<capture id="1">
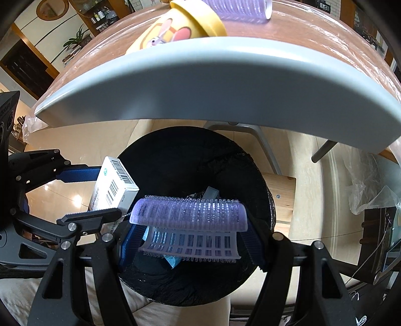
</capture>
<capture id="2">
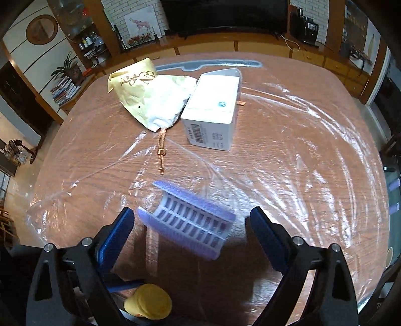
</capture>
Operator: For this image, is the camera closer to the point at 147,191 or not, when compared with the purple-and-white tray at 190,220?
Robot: nope
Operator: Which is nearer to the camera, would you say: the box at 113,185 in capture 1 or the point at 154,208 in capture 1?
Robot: the point at 154,208 in capture 1
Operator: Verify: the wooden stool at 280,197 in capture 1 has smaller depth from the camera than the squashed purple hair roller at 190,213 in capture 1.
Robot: nope
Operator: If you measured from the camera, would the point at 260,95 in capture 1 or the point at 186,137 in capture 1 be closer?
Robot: the point at 260,95 in capture 1
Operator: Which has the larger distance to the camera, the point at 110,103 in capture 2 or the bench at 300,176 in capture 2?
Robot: the point at 110,103 in capture 2
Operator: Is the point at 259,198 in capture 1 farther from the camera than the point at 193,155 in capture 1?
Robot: nope
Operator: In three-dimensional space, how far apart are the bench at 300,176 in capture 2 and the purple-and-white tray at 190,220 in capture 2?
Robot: 12.2 centimetres
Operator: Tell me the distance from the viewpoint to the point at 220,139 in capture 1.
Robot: 16.6 centimetres
